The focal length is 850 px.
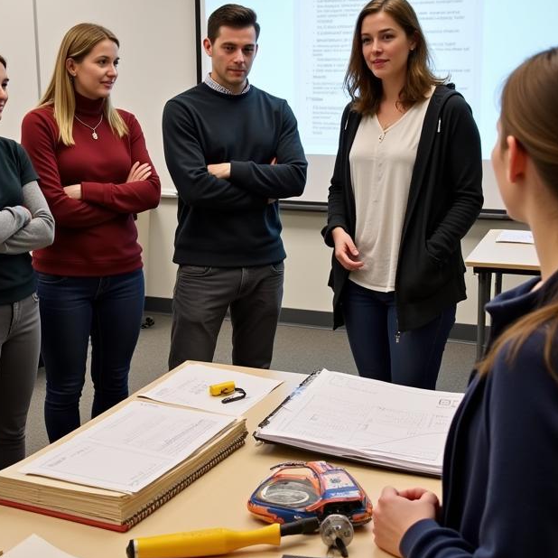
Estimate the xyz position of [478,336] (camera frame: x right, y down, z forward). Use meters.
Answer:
(0.82, 0.23, 3.58)

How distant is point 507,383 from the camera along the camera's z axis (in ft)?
2.91

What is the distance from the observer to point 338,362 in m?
4.38

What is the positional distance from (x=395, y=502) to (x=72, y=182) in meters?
1.68

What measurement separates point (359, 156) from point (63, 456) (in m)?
1.25

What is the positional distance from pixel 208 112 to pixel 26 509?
1.55 m

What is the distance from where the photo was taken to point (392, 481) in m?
1.42

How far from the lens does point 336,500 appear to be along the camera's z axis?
4.17ft

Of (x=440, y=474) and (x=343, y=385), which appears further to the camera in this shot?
(x=343, y=385)

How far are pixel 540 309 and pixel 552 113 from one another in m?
0.21

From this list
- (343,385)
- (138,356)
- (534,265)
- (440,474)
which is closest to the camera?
(440,474)

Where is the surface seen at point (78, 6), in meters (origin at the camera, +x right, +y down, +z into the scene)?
(-1.19, -1.62, 4.95)

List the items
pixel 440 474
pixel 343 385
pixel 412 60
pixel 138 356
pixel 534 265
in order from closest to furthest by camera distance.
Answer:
pixel 440 474
pixel 343 385
pixel 412 60
pixel 534 265
pixel 138 356

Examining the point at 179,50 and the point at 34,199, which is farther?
the point at 179,50

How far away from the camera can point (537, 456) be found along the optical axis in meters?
0.86

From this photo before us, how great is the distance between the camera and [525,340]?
888 mm

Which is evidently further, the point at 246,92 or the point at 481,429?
the point at 246,92

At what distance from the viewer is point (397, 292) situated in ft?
7.20

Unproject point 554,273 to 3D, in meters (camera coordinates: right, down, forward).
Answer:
(0.30, -0.01, 0.95)

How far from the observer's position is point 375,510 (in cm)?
122

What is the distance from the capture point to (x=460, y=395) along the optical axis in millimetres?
1719

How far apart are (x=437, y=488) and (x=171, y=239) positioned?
3869mm

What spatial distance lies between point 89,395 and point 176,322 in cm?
145
